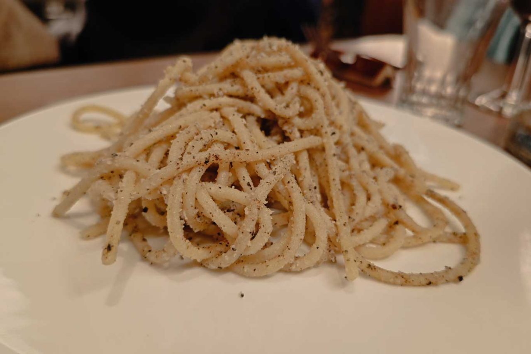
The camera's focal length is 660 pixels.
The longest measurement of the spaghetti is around 6.5 inches.
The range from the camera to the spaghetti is 10.2 inches.
